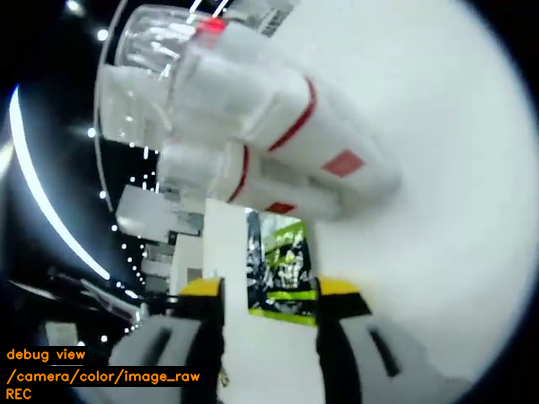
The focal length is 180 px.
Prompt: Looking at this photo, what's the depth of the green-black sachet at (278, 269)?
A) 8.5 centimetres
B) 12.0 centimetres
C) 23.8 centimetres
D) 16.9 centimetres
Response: D) 16.9 centimetres

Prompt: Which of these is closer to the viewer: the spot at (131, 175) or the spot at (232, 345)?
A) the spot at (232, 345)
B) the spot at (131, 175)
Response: A) the spot at (232, 345)

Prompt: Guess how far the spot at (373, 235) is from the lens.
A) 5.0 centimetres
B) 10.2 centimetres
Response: B) 10.2 centimetres

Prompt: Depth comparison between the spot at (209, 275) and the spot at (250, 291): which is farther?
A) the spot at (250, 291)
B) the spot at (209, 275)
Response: B) the spot at (209, 275)

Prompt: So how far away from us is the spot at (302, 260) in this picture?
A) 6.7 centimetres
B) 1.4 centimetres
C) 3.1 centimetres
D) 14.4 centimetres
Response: D) 14.4 centimetres

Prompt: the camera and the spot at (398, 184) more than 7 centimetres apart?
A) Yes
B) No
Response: A) Yes

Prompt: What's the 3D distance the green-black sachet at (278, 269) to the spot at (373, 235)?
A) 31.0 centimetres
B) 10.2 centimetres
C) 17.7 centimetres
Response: B) 10.2 centimetres

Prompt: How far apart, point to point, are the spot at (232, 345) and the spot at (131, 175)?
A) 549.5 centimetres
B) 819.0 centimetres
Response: A) 549.5 centimetres

